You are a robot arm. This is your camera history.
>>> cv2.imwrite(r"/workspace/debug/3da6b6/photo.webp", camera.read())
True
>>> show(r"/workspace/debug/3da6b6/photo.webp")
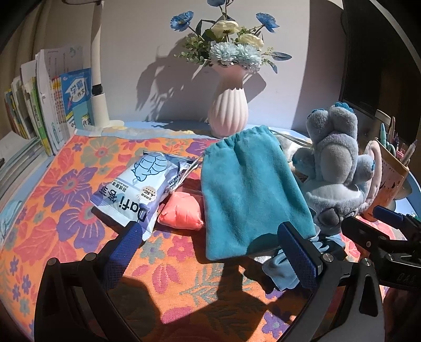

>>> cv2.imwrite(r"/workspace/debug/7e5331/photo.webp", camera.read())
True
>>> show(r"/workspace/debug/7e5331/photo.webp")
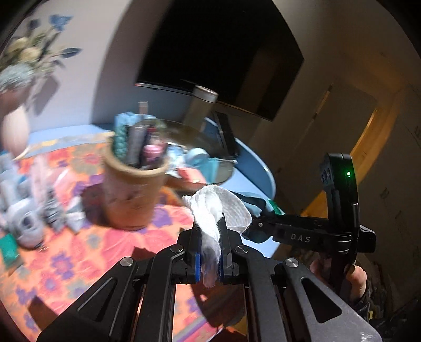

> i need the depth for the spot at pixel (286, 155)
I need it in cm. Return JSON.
{"answer_cm": 235.4}
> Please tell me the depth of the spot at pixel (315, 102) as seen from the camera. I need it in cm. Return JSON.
{"answer_cm": 175.9}
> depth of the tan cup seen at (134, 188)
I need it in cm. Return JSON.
{"answer_cm": 17.5}
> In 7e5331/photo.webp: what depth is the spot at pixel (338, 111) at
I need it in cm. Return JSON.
{"answer_cm": 162.9}
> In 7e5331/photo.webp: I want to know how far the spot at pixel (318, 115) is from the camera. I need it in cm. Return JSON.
{"answer_cm": 189.3}
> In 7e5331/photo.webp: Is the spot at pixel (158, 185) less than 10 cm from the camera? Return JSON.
{"answer": false}
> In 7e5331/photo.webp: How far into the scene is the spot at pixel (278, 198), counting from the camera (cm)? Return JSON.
{"answer_cm": 228.3}
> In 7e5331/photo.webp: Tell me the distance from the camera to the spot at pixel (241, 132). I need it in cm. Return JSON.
{"answer_cm": 110.6}
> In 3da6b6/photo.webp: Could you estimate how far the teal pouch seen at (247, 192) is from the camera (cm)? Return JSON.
{"answer_cm": 13.8}
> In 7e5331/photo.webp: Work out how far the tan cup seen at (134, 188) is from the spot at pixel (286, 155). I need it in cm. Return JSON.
{"answer_cm": 257.4}
